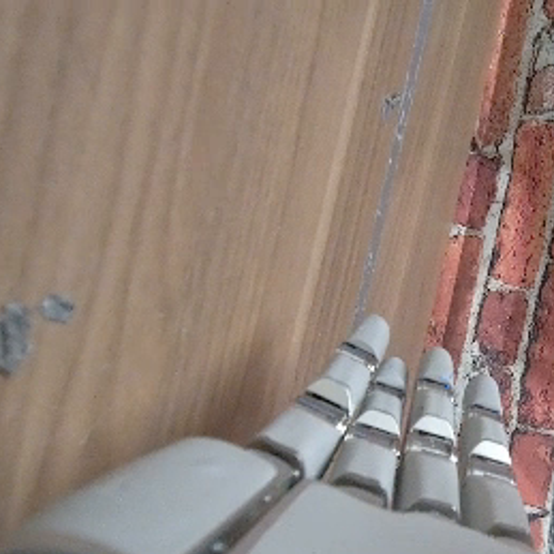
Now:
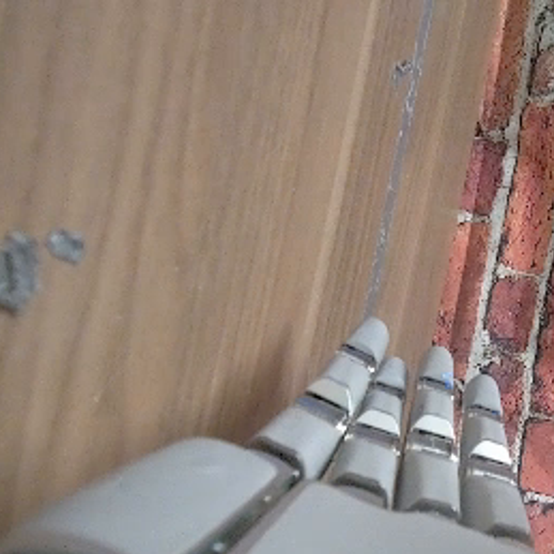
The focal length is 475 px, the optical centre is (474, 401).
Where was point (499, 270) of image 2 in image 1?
[490, 283]
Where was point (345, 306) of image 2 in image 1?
[332, 322]
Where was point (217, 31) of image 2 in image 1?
[205, 96]
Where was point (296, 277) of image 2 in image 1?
[280, 308]
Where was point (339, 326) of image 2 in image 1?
[324, 348]
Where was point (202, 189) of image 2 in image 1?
[188, 240]
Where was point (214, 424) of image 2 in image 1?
hidden
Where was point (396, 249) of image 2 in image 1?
[385, 269]
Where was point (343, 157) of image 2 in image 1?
[330, 191]
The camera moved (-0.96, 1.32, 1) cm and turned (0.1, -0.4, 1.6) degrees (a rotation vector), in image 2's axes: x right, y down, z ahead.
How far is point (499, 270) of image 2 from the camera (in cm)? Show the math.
Match in image 1: (490, 283)
Lens distortion: small, but non-square pixels can throw off triangulation
Depth: about 58.5 cm
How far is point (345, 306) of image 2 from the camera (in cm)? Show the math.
Match in image 1: (332, 322)
Lens distortion: small, but non-square pixels can throw off triangulation
Depth: about 26.3 cm
